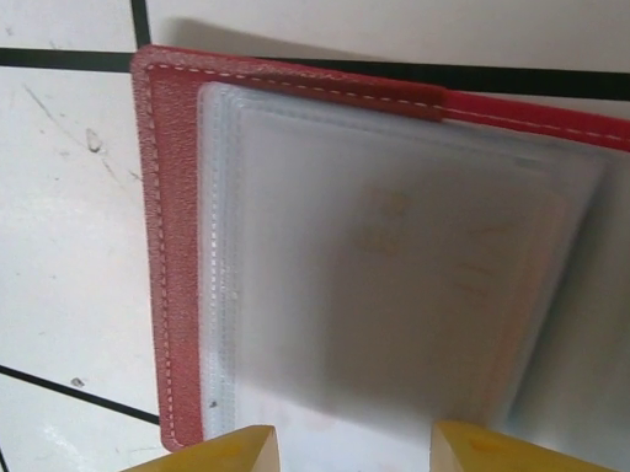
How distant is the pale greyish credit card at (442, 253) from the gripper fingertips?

Distance is 1.6in.

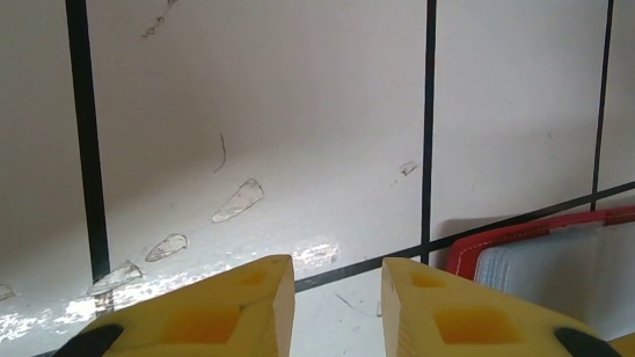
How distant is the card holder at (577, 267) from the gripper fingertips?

Distance is 5.6in.

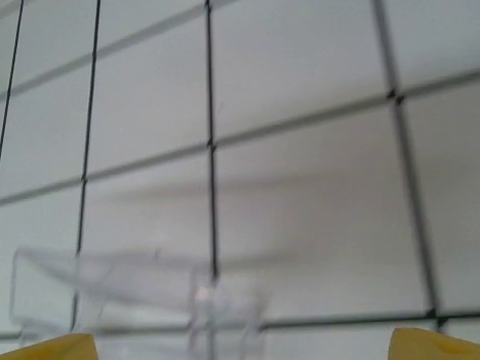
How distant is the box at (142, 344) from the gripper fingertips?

Distance is 5.6in.

